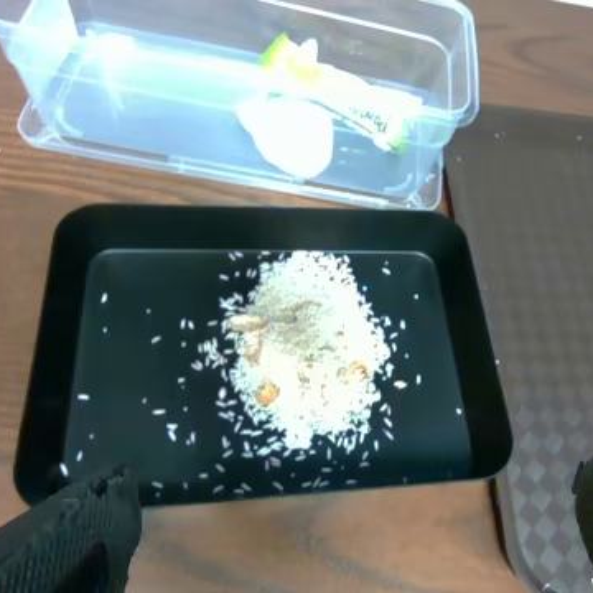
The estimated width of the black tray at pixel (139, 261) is 19 cm.
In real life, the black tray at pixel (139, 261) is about 27 cm long.
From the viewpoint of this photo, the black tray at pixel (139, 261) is 37 cm away.
